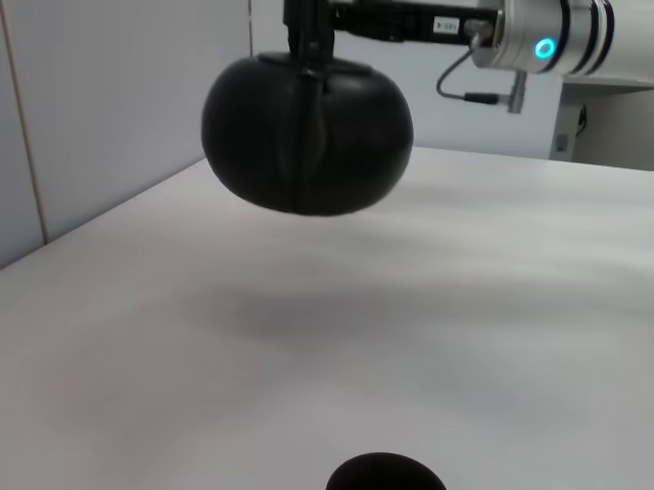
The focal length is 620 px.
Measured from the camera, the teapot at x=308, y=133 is 337 millimetres away.
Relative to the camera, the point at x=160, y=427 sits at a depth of 337 millimetres.
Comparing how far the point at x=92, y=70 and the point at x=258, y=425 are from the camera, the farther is the point at x=92, y=70.
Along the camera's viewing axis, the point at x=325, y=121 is 337 millimetres out.
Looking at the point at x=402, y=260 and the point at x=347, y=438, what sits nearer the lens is the point at x=347, y=438.
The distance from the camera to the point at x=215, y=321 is 433 millimetres.
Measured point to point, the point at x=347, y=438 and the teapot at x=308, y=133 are 165 millimetres apart.
